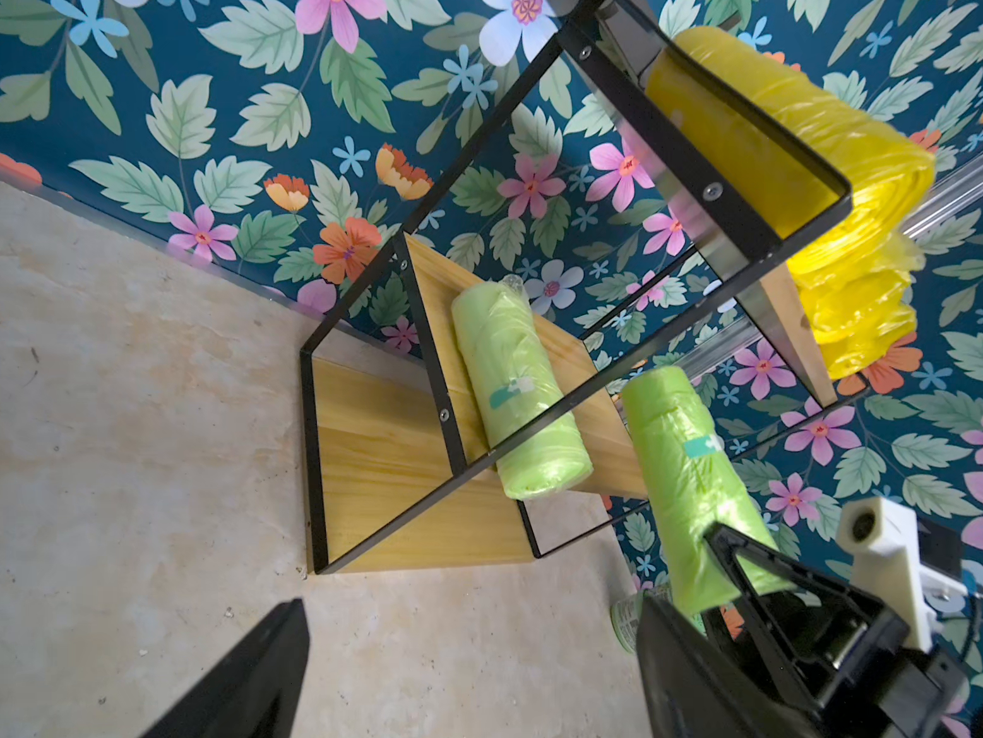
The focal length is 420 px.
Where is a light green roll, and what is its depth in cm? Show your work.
Pixel: (697, 491)
Opposite edges: (650, 498), (738, 475)
Apparent size = sqrt((738 - 650)^2 + (498 - 475)^2) = 91 px
Physical size: about 5.1 cm
Distance from the camera = focal length * physical size / apparent size = 420 * 5.1 / 91 = 23.5 cm
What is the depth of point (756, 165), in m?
0.177
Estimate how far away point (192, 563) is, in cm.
27.6
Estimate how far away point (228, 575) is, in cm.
28.6
